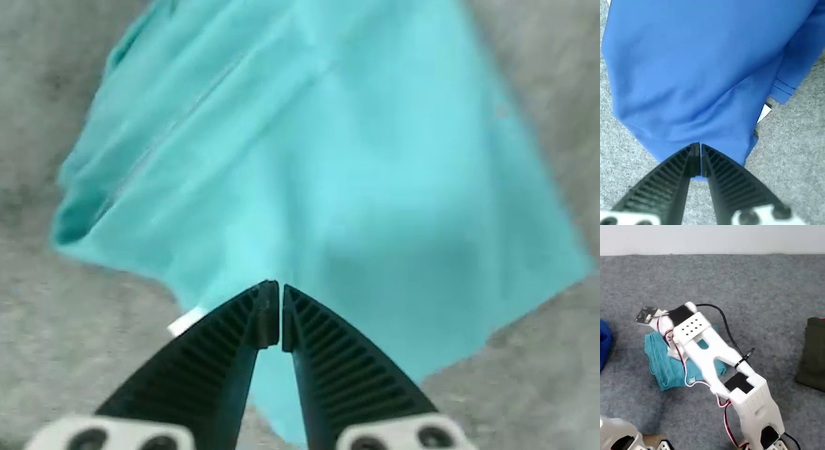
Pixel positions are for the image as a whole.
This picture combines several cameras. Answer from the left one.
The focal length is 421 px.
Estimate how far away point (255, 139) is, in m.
0.151
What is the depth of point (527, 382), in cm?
20.6
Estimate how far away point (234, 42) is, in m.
0.138
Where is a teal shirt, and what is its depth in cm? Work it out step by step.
Position in the image: (375, 159)
Opposite edges: (100, 88), (574, 231)
Size in the image = sqrt((574 - 100)^2 + (231 - 88)^2) = 495 px
Real size: about 19.0 cm
Distance from the camera = focal length * real size / size in the image = 421 * 19.0 / 495 = 16.2 cm
